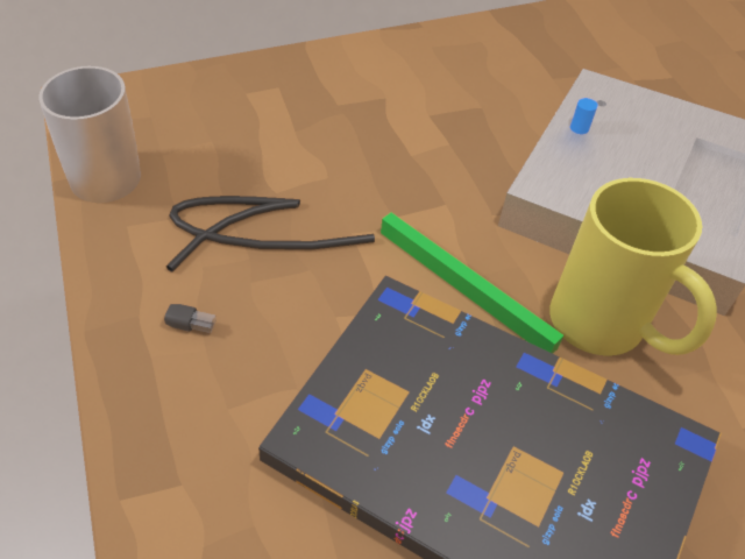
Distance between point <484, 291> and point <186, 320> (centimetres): 21.1 cm
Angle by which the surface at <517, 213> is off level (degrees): 90°
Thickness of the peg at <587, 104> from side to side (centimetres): 1.5 cm
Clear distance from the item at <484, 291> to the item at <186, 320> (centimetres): 15.0 cm
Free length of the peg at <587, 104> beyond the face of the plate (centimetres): 2.4 cm
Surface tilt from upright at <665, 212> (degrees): 0°
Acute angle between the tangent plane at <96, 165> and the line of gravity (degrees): 2°
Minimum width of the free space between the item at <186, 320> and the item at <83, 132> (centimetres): 12.7 cm
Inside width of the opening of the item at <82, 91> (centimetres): 5.9 cm
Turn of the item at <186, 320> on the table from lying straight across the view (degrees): 12°
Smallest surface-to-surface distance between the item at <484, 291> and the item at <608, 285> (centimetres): 1.0 cm
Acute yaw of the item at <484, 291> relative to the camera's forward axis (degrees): 51°
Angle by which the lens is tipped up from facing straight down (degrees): 39°
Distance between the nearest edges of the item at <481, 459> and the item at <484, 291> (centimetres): 1.0 cm
